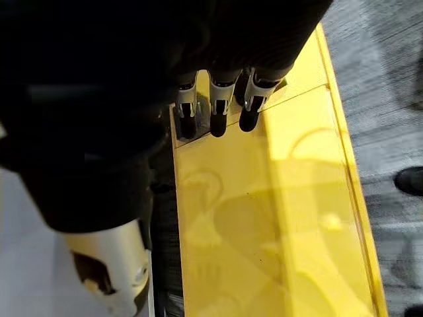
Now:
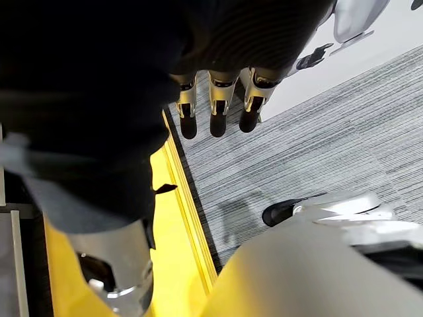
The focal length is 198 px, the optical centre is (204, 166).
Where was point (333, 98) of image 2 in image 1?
out of view
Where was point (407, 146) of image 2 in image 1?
out of view
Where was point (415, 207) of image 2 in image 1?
out of view
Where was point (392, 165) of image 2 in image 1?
out of view
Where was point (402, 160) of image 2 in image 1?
out of view
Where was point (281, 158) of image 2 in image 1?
out of view
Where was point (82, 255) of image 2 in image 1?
on the gripper
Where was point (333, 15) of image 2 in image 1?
out of view
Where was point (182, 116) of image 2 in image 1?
on the gripper
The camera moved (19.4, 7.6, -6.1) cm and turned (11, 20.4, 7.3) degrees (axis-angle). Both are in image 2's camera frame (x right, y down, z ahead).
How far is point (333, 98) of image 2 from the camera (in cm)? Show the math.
Same point in image 1: out of view, so can't triangulate
Estimated depth ≈ 54.1 cm
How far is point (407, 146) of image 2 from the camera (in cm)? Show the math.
Same point in image 1: out of view, so can't triangulate
Estimated depth ≈ 46.9 cm
